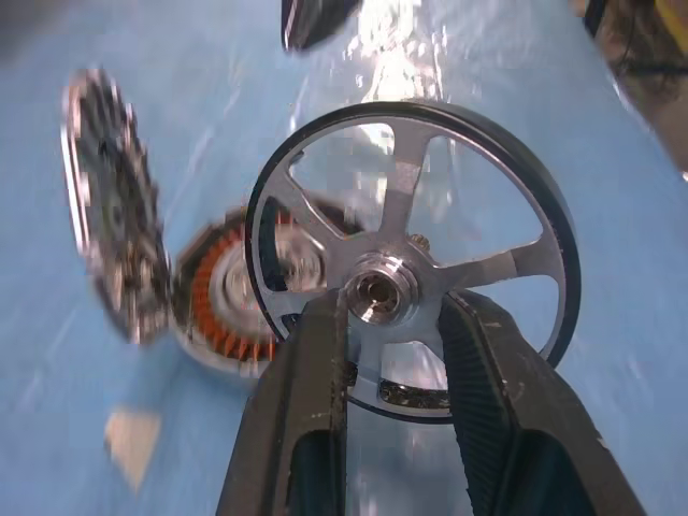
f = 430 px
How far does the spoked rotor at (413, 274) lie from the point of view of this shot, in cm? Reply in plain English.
10.1 centimetres from the camera.
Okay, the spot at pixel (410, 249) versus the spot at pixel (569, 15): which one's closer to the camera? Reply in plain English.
The spot at pixel (410, 249) is the nearer one.
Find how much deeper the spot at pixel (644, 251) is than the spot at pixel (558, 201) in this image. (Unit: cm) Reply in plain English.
11.9 centimetres behind.
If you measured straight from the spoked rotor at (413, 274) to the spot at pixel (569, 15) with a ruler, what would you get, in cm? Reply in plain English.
Straight line: 37.4 centimetres.
